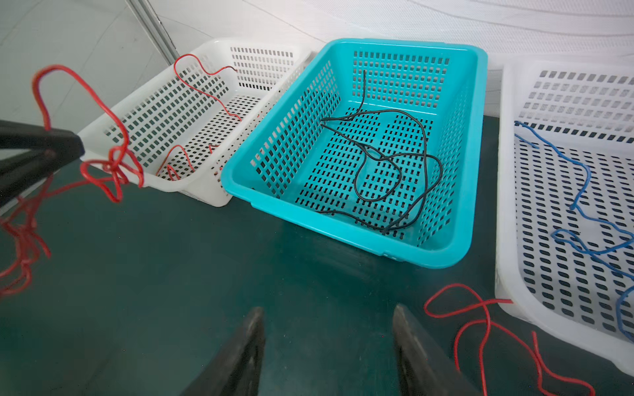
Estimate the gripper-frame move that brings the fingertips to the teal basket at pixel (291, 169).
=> Left: 5.3 cm / down: 4.4 cm / forward: 27.0 cm.
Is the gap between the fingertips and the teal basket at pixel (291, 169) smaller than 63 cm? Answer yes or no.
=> Yes.
